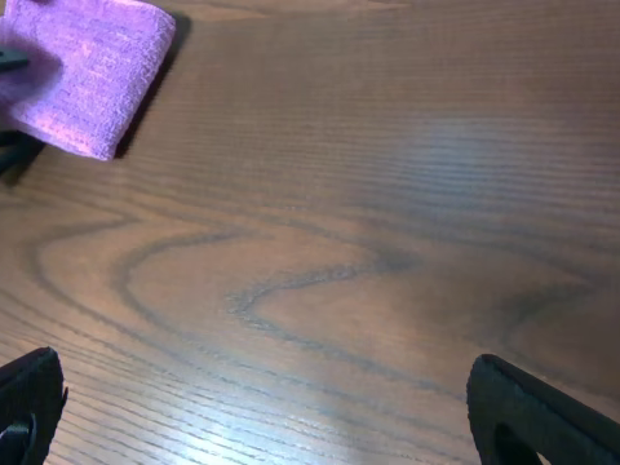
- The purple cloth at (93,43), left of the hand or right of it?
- left
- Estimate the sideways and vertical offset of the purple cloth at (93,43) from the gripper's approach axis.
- 13.7 cm to the left, 6.9 cm up
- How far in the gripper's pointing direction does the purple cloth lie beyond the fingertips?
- 29.6 cm
